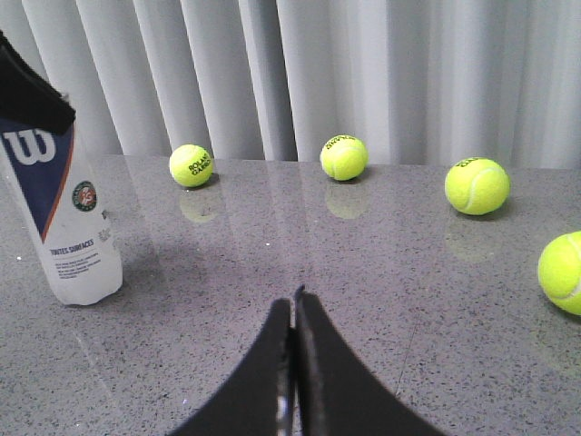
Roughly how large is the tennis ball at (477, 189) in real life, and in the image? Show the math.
Physical size ≈ 6.4 cm
Opposite edges: (477, 157), (477, 214)
Size in pixels = 214 - 157 = 57 px
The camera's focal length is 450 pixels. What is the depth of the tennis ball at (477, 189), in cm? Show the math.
Distance = focal length · physical size / size in pixels = 450 · 6.4 / 57 = 50.5 cm
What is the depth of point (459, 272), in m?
0.435
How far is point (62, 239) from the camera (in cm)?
42.8
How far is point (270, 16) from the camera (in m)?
0.706
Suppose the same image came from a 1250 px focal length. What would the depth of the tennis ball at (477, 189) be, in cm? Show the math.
Distance = focal length · physical size / size in pixels = 1250 · 6.4 / 57 = 140.4 cm
